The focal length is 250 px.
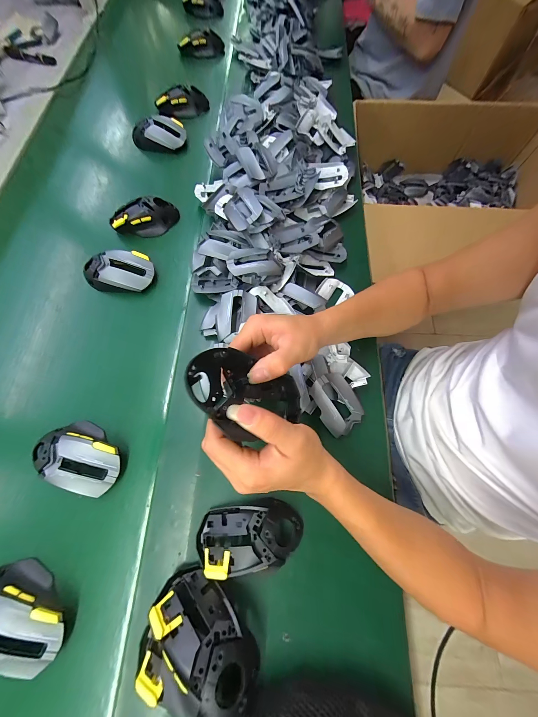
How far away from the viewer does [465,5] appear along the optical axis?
56.9cm

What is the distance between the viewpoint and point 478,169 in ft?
2.472

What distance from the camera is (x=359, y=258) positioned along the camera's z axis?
50.6 centimetres

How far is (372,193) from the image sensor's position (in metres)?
0.734

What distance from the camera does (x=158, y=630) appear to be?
0.773ft

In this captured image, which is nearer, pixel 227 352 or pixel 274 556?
pixel 227 352

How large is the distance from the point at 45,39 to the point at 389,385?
118.9cm

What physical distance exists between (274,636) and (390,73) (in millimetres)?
1213

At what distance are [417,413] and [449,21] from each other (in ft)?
2.869

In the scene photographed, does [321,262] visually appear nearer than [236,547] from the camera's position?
No

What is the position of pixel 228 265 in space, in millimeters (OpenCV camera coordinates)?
(-61, -141, 383)

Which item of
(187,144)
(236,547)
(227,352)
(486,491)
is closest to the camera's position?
(227,352)

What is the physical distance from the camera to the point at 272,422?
202 millimetres

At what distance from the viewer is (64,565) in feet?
2.830

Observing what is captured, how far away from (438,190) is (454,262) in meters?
0.601

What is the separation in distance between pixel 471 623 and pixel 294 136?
28.78 inches

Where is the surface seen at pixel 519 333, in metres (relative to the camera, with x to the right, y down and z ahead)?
(0.263, -0.028, 0.267)

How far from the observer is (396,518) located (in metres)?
0.267

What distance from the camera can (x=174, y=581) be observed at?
273 millimetres

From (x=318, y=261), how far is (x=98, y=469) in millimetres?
433

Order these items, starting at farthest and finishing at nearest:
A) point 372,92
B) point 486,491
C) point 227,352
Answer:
point 372,92
point 486,491
point 227,352

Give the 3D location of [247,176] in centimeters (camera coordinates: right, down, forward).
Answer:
(-3.8, -32.9, 45.6)

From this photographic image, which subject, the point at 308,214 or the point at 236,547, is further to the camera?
the point at 308,214
